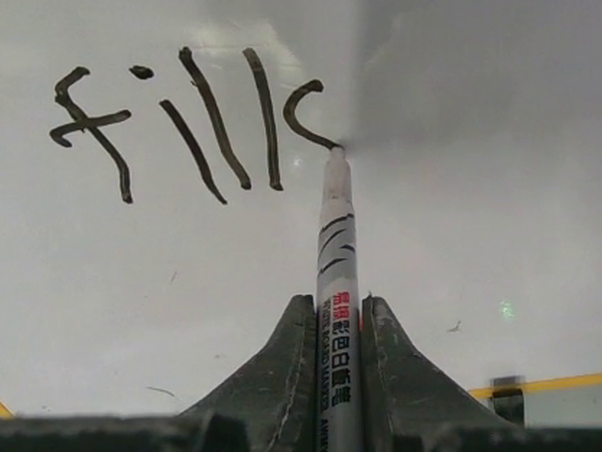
What's the camera depth reading for the spot at pixel (368, 18)?

approximately 17.0 cm

How far would I have to move to get from the spot at pixel (501, 392) to the spot at pixel (266, 381) in a straight line?

approximately 20.5 cm

Tell me how far into the scene the spot at pixel (501, 392) sits, measured from the camera.

approximately 26.7 cm

In this picture, how far from the camera is the spot at pixel (275, 143)?

approximately 19.7 cm

which is deeper the spot at pixel (266, 381) or the spot at pixel (547, 35)

the spot at pixel (547, 35)

In the actual world, the spot at pixel (212, 363) is how far from the spot at pixel (368, 18)?

approximately 16.1 cm

